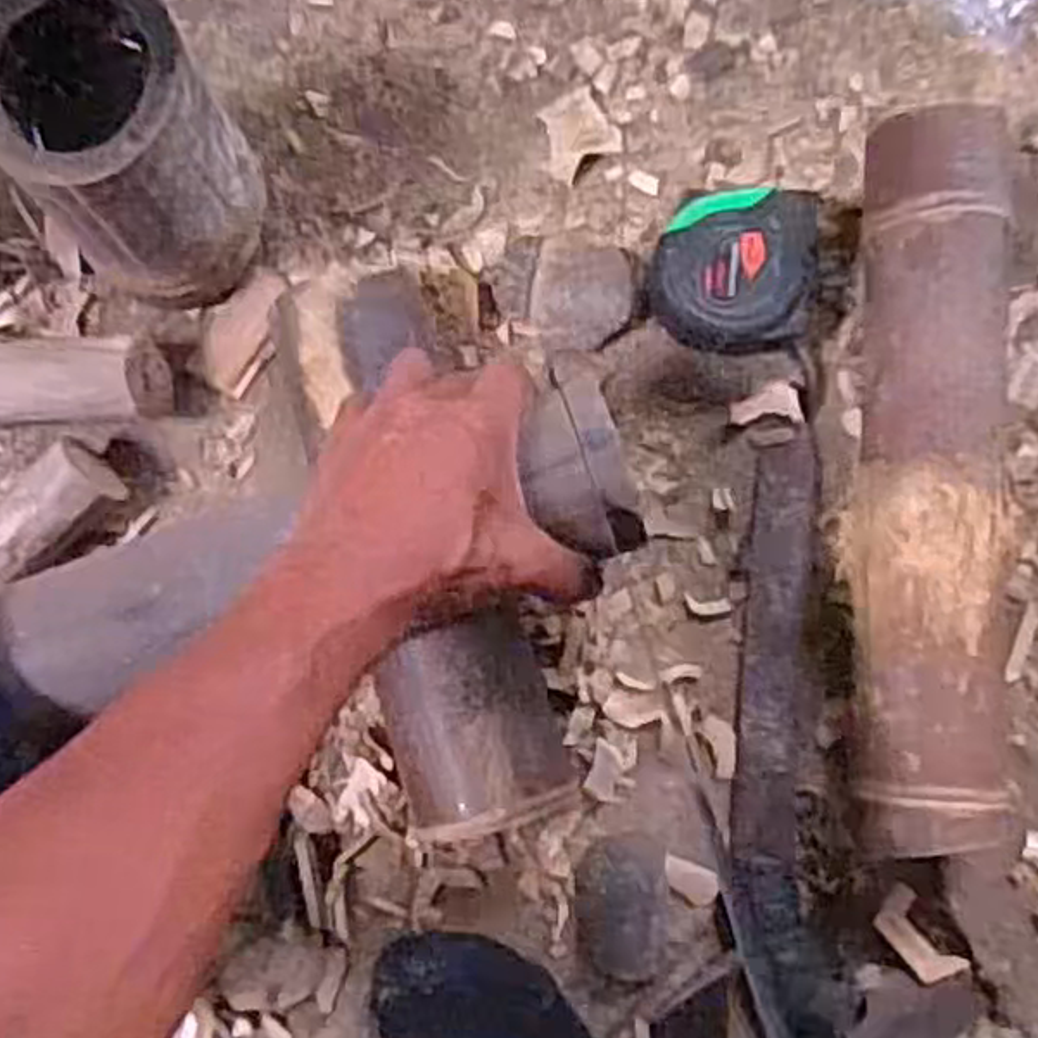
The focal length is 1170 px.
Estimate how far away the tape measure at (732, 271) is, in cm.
58.6
